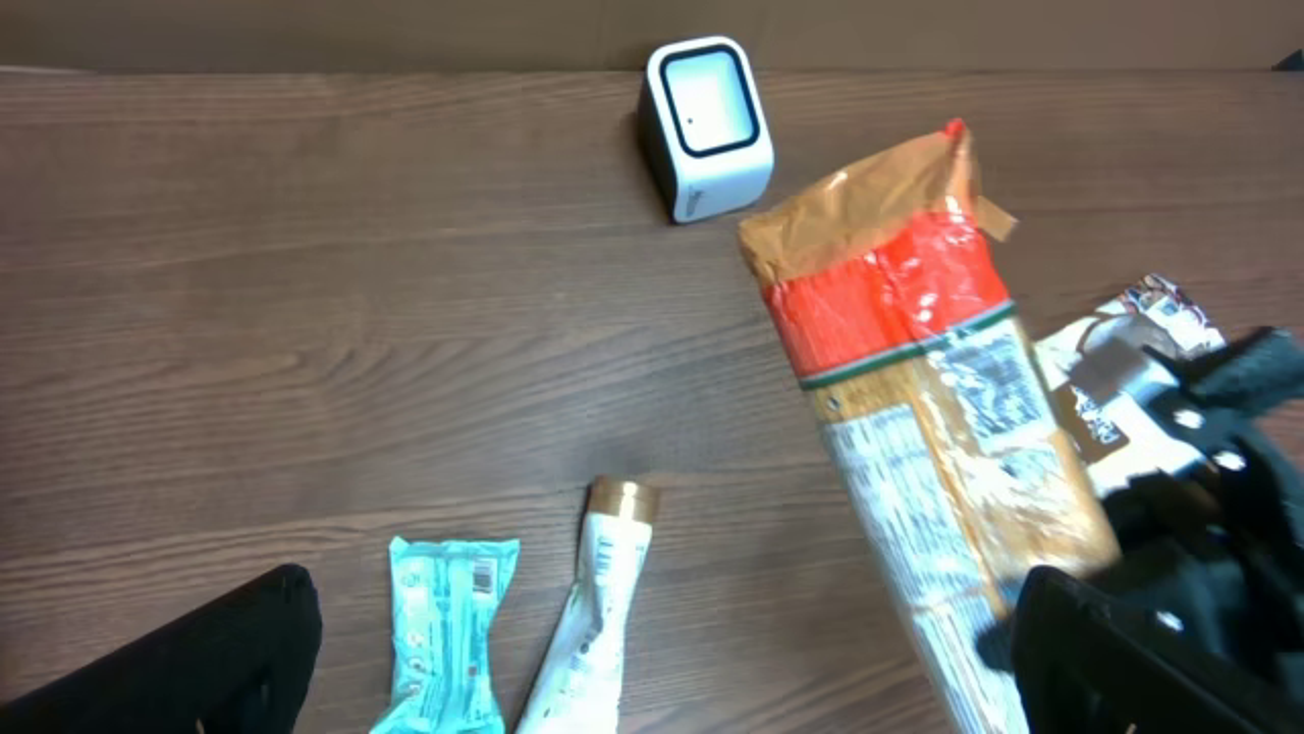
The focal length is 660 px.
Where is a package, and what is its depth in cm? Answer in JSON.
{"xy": [885, 294], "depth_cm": 24.7}
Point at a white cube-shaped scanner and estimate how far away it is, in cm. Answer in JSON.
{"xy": [703, 133], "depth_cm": 52.9}
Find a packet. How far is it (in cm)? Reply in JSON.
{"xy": [567, 702], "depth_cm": 42.7}
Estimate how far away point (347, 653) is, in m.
0.437
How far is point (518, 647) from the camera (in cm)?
45.6
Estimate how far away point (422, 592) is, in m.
0.433
